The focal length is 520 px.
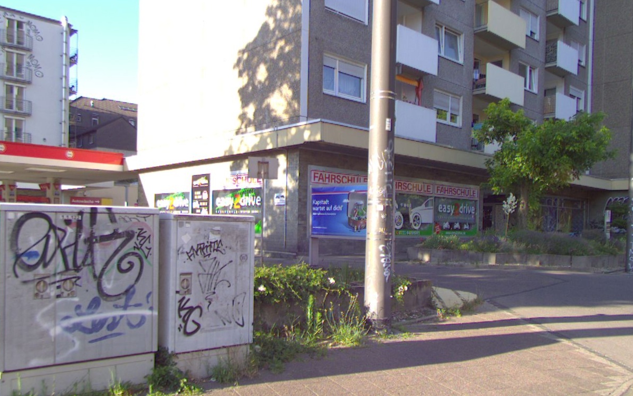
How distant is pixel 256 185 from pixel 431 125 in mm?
7394

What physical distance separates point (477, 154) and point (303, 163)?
8615mm

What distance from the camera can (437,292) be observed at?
8.69 m

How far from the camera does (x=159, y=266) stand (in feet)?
13.5

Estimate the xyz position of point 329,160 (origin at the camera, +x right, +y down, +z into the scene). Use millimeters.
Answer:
(450, -1253, 18311)

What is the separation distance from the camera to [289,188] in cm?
1764

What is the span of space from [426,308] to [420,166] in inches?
573

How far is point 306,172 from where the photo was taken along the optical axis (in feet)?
57.3

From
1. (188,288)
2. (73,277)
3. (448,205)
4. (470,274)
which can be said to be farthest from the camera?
(448,205)

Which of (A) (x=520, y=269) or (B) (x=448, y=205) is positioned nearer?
(A) (x=520, y=269)

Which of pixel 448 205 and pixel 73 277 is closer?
pixel 73 277

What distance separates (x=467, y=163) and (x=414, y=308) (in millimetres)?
15981

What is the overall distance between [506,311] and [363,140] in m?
9.95

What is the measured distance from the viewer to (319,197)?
31.6 ft

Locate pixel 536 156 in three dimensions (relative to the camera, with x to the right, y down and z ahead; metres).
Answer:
(7.20, -1.31, 17.89)

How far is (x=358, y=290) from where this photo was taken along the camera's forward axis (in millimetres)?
7034

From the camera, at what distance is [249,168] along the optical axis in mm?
9956

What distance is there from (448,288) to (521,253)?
8.51m

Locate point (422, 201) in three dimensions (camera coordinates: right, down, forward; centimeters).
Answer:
(438, 14, 2213)

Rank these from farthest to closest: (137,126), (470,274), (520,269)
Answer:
(137,126)
(520,269)
(470,274)

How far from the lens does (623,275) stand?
14.5 meters

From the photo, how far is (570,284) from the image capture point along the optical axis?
11633 millimetres

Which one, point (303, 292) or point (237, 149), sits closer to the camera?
point (303, 292)
